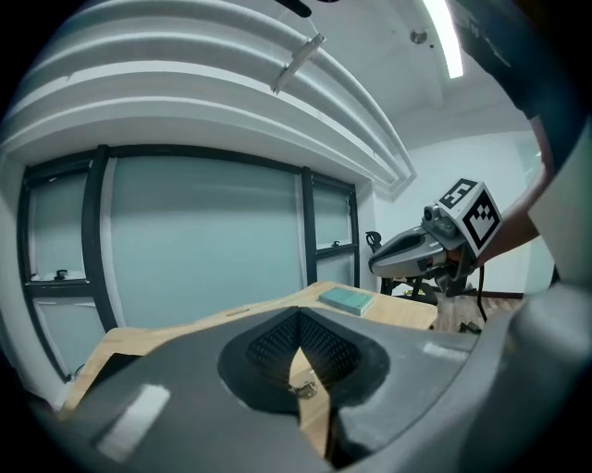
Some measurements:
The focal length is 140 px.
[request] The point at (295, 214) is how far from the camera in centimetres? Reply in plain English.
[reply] 135.4 cm from the camera.
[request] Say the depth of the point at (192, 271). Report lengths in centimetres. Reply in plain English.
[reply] Approximately 81.2 cm.
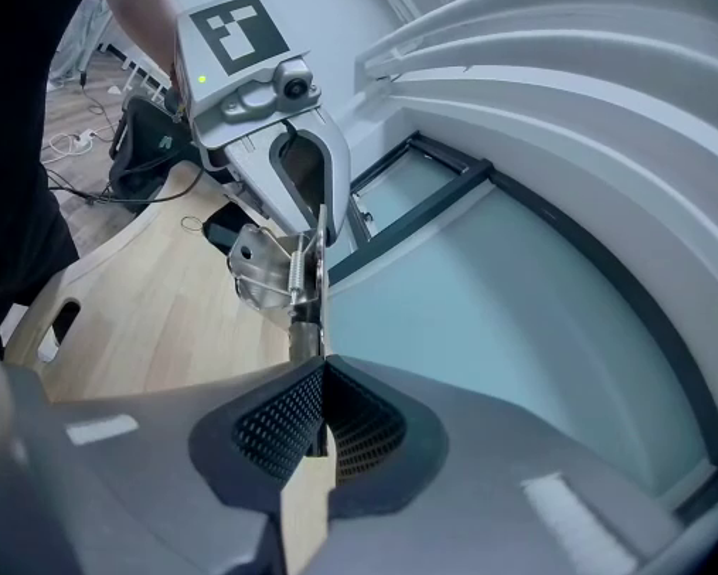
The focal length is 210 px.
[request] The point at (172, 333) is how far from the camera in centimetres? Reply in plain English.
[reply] 33.0 cm from the camera.
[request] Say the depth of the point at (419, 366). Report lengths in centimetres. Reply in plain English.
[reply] Approximately 92.6 cm.
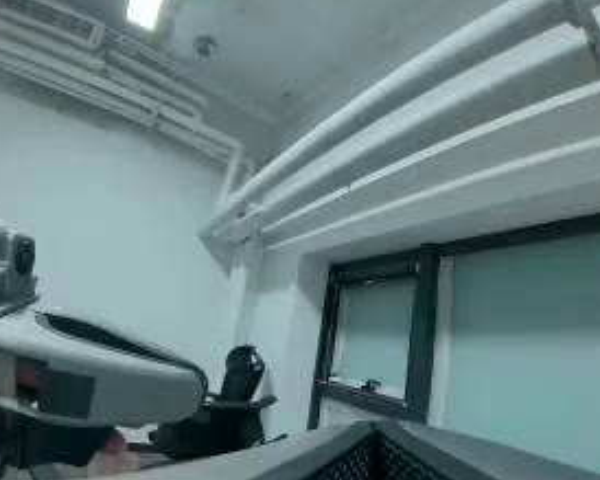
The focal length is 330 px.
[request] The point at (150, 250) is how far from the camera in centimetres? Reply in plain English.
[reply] 277.6 cm from the camera.
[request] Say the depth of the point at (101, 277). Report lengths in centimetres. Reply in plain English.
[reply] Approximately 253.9 cm.
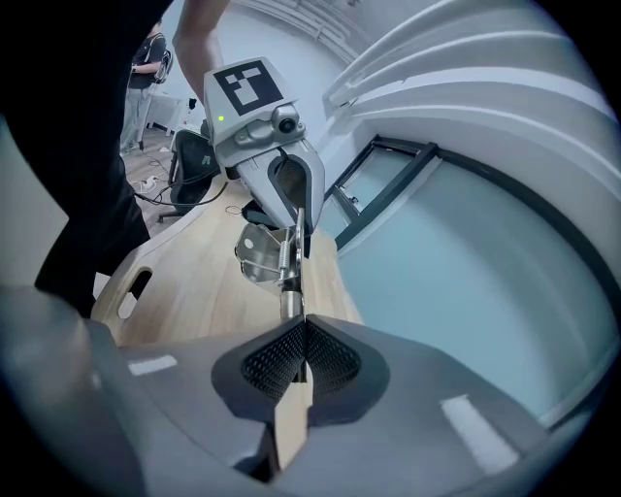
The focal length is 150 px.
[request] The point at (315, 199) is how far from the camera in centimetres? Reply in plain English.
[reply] 16.0 cm from the camera.
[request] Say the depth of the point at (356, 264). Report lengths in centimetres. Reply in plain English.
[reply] Approximately 116.5 cm.
